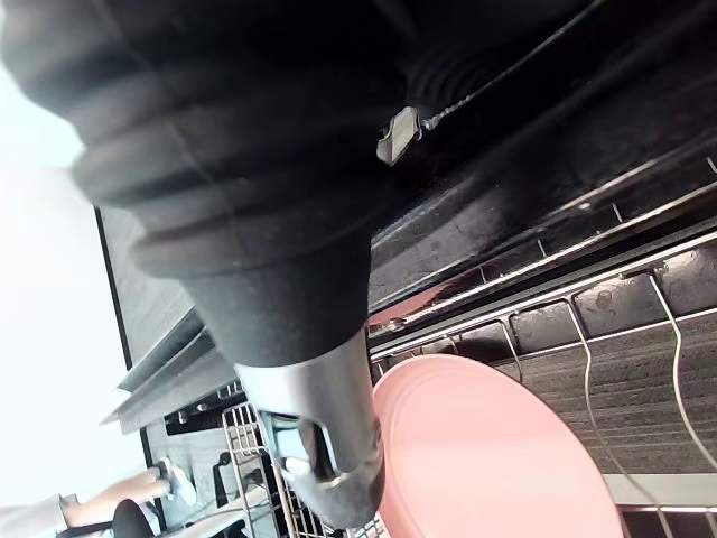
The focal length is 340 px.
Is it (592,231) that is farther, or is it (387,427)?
(387,427)

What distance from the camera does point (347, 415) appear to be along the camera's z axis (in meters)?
0.08

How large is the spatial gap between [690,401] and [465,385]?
12.5 cm

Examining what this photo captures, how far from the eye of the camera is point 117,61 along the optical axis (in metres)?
0.04

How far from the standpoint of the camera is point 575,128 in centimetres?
7.3

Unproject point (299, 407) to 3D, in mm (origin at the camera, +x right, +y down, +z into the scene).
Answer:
(-11, 27, 75)

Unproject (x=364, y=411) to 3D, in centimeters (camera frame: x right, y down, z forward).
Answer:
(0.4, 3.1, 8.3)

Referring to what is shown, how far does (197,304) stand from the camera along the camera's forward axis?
6.9 centimetres

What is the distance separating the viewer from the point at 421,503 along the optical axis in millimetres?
306

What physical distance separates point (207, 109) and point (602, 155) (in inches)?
3.32

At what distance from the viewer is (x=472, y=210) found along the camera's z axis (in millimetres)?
93

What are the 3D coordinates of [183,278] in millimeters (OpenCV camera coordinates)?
(-30, -1, 63)

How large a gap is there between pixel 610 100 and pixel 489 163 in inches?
0.98

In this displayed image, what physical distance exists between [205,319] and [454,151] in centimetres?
7.0

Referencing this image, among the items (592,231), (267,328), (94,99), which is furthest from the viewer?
(592,231)

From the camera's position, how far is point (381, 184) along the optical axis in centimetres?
6.6

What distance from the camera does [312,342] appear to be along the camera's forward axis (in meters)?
0.07

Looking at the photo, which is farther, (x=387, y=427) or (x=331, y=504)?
(x=387, y=427)

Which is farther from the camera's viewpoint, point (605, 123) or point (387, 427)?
point (387, 427)

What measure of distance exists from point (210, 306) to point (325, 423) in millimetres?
36

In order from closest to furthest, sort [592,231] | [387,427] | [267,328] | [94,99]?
1. [94,99]
2. [267,328]
3. [592,231]
4. [387,427]

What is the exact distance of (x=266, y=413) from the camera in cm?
8.0
